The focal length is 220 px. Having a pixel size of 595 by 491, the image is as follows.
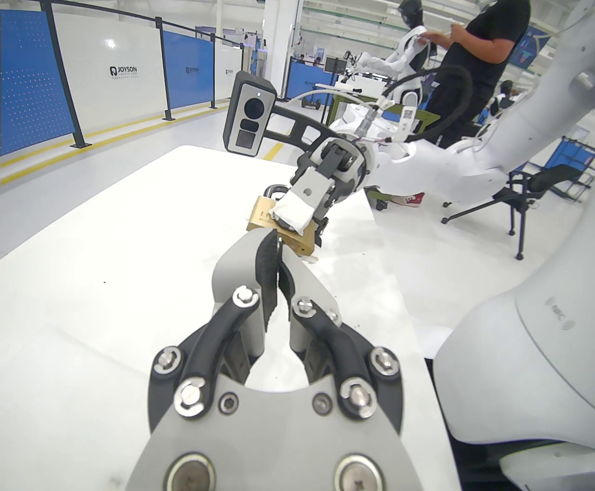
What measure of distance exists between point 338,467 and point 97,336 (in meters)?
0.29

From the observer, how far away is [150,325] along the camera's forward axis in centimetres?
25.3

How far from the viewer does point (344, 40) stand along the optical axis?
4.59 m

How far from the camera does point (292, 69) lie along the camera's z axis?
4.80 m

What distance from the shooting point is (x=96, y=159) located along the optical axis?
190.3 cm

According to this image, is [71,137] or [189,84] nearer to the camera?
[71,137]

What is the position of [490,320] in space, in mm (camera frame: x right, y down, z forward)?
(282, 97, 282)

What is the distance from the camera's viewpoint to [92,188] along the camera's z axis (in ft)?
5.16

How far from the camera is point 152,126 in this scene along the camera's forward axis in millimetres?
2736

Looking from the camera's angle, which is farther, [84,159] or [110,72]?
[110,72]

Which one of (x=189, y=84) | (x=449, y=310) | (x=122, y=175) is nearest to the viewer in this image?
(x=449, y=310)

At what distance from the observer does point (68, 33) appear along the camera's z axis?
1594 mm

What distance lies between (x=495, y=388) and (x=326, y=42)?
6510 mm

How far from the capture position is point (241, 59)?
4324 millimetres

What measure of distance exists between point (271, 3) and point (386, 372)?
6254 mm

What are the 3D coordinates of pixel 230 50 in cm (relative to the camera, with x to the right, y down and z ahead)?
(-94.1, -364.2, 391.8)

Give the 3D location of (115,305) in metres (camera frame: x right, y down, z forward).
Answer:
(-0.202, 0.070, 0.263)

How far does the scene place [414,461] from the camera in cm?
19.2

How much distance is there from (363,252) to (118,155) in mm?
2496

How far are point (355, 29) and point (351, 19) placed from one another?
0.704 ft

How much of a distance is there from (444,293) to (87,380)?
5.341ft

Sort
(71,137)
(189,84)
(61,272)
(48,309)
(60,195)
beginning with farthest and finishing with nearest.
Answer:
(189,84) > (71,137) > (60,195) > (61,272) > (48,309)

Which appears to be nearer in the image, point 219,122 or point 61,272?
point 61,272
